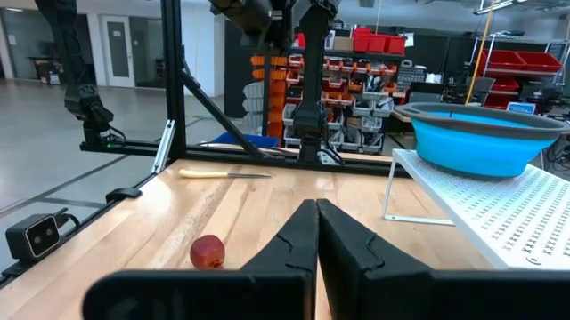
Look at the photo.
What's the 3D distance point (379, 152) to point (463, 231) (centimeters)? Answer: Roughly 217.7 cm
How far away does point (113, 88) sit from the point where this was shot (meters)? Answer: Roughly 5.263 m
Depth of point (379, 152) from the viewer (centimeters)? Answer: Roughly 236.3 cm
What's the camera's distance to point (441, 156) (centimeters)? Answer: Roughly 38.9 cm
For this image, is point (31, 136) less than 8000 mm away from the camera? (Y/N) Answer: Y
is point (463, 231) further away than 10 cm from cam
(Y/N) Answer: Y
